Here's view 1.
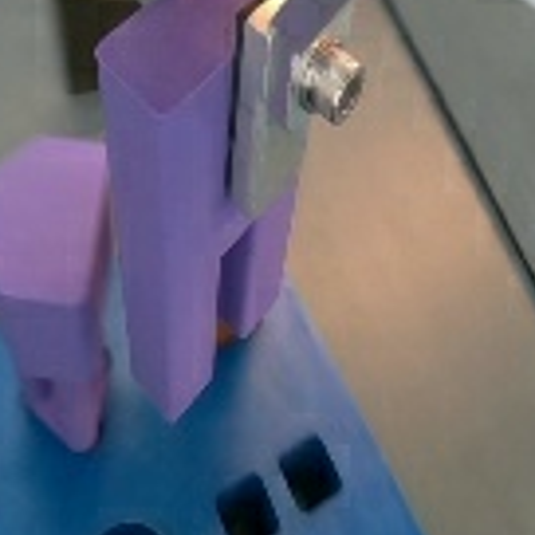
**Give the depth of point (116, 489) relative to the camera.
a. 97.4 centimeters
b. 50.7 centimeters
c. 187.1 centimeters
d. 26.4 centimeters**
d. 26.4 centimeters

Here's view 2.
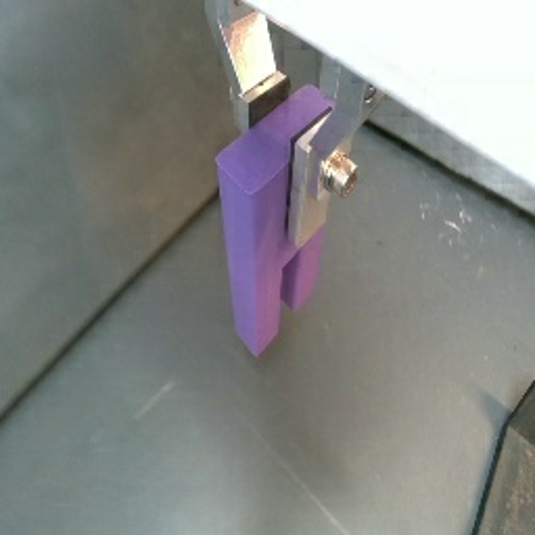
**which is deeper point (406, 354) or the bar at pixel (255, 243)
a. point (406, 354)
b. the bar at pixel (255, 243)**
a. point (406, 354)

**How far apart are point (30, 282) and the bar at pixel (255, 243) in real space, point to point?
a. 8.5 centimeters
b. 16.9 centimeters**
b. 16.9 centimeters

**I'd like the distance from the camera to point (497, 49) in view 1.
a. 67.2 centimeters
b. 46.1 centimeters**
b. 46.1 centimeters

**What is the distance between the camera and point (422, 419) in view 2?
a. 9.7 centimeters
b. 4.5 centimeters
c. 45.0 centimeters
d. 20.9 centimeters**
d. 20.9 centimeters

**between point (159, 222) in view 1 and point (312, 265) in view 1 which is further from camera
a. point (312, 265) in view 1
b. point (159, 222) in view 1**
a. point (312, 265) in view 1

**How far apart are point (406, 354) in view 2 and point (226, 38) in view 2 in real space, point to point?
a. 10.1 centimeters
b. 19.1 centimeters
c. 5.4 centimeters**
b. 19.1 centimeters

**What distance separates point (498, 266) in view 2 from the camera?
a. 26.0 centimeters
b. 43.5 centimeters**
a. 26.0 centimeters

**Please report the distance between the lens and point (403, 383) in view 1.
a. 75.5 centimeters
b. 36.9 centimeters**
b. 36.9 centimeters

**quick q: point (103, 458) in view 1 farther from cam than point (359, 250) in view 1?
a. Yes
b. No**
b. No

